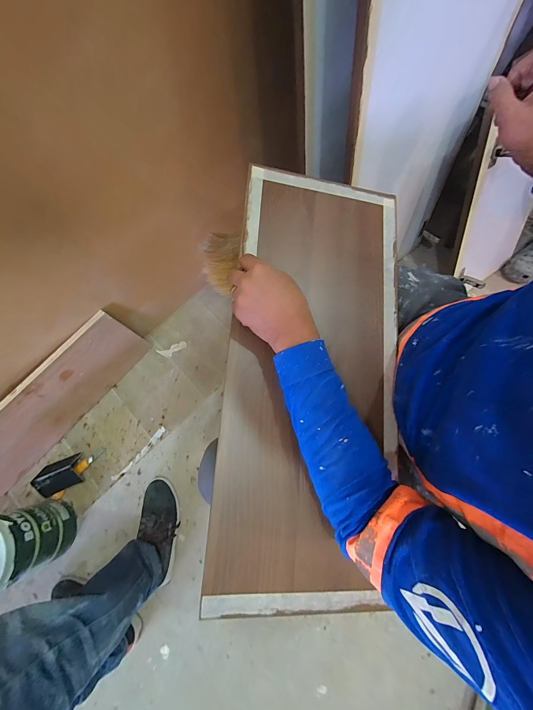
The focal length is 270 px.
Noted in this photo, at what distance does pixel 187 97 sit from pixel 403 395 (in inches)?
29.44

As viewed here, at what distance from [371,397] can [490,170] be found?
1.997ft

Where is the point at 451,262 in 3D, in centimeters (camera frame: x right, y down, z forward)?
(68.7, -34.3, 100.9)

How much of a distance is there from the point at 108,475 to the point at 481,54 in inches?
52.30

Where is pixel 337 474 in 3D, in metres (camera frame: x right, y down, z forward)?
(0.080, 0.135, 0.307)

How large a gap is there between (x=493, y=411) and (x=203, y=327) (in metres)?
0.811

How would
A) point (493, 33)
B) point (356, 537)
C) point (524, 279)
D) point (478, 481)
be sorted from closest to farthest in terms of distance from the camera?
point (478, 481)
point (356, 537)
point (493, 33)
point (524, 279)

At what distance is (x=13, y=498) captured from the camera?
2.599ft

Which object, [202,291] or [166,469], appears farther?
[202,291]

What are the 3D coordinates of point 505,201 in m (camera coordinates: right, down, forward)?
(0.589, -0.378, 0.667)

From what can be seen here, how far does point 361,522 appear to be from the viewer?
28.6 centimetres

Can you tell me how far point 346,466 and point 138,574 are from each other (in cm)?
54.8

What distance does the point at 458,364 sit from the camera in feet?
1.018

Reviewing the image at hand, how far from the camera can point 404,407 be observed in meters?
0.370

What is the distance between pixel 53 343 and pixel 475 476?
81.9 cm

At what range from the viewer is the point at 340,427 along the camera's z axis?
316 mm

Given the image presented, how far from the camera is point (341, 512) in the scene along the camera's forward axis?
30.0 centimetres

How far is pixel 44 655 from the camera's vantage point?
354 millimetres

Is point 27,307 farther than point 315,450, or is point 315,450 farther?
point 27,307

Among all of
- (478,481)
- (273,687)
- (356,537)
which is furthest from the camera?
(273,687)

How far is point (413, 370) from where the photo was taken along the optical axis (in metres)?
0.370

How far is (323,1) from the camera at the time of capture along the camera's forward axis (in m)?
0.402

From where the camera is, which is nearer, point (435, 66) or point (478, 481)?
point (478, 481)
